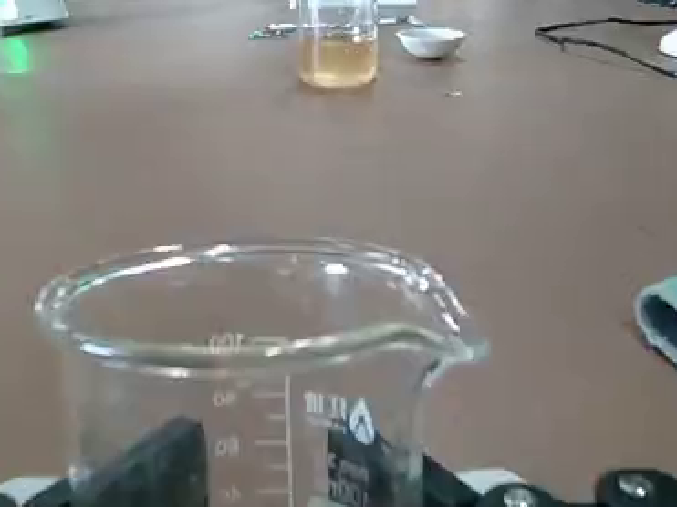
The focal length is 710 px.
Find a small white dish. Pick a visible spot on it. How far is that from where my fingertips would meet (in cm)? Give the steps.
Where the fingertips would meet: pixel (277, 414), depth ≈ 15.6 cm
Small white dish: pixel (429, 44), depth ≈ 69.5 cm
Ahead = object depth - fingertip depth = 69.5 - 15.6 = 53.9 cm
Right of the fingertips ≈ 12.0 cm
Down from the fingertips ≈ -17.5 cm
Straight-line distance = sqrt(ahead^2 + right^2 + down^2) = sqrt(53.9^2 + 12.0^2 + (-17.5)^2) = 57.9 cm
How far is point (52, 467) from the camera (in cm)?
18.0
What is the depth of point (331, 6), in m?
0.58
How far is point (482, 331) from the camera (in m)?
0.23
